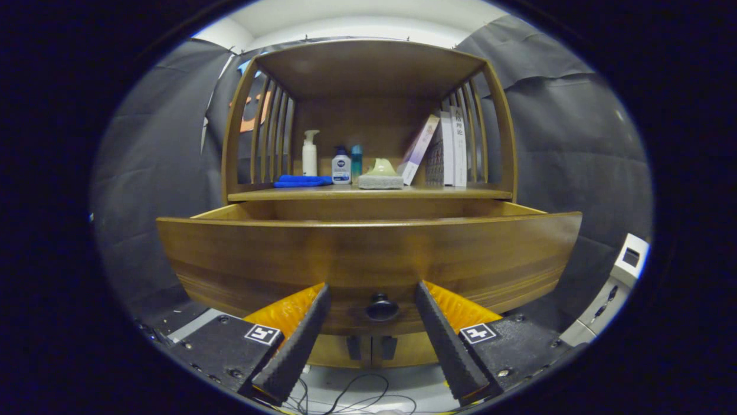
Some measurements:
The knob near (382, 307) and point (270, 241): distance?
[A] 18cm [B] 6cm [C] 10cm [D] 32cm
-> [C]
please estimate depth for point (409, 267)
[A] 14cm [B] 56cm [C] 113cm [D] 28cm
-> [A]
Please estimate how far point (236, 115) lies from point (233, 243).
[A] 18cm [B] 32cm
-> [B]
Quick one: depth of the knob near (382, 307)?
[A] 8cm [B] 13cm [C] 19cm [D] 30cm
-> [B]
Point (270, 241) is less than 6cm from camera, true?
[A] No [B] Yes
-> [A]
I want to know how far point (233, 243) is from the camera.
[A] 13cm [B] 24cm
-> [A]
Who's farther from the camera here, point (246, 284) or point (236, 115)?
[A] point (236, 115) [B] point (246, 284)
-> [A]
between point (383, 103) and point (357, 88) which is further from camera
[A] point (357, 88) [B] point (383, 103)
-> [B]
